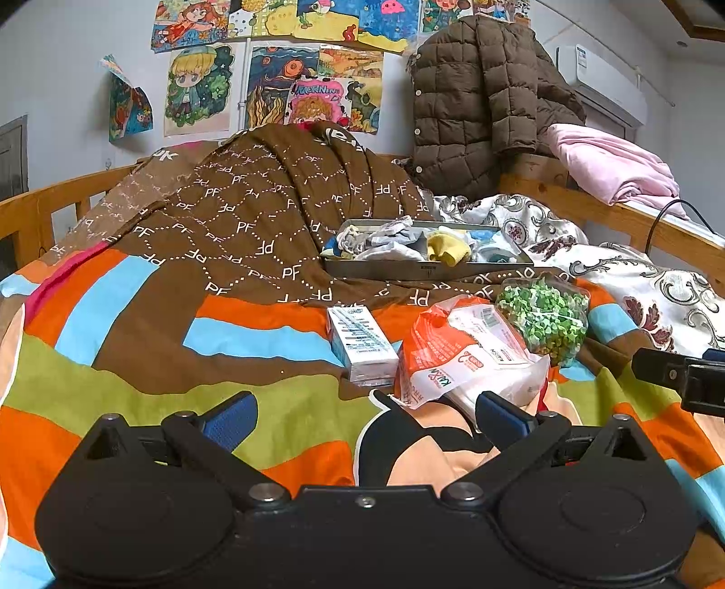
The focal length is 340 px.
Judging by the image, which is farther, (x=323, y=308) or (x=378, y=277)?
(x=378, y=277)

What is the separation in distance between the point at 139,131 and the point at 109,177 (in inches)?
14.62

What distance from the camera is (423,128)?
3.235 ft

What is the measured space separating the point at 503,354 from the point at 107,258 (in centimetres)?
47.5

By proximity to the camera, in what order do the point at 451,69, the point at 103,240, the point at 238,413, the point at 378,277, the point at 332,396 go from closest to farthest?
the point at 238,413, the point at 332,396, the point at 103,240, the point at 378,277, the point at 451,69

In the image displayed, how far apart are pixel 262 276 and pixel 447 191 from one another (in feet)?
2.343

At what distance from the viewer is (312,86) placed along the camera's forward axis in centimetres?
107.7

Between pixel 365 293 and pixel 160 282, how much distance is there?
291 mm

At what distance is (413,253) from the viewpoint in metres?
0.528

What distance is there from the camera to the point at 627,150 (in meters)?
0.602

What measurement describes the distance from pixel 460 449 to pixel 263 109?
1289mm

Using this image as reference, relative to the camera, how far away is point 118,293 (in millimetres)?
297

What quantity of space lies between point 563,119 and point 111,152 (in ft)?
5.361

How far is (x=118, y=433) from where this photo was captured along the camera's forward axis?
0.074 meters

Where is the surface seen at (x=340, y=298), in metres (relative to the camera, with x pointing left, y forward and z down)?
(0.040, 0.505, -0.024)

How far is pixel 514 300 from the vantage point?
0.437m

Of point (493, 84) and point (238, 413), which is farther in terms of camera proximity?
point (493, 84)

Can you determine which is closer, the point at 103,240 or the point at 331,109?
the point at 103,240

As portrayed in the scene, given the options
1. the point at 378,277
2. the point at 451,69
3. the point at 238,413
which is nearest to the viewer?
the point at 238,413

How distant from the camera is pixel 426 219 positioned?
30.18 inches

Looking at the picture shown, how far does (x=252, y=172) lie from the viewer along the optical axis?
0.713 m

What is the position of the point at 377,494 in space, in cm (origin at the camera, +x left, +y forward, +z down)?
(-0.2, 6.1, 3.5)

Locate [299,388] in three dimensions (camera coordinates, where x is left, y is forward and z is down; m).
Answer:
(0.052, 0.253, 0.056)
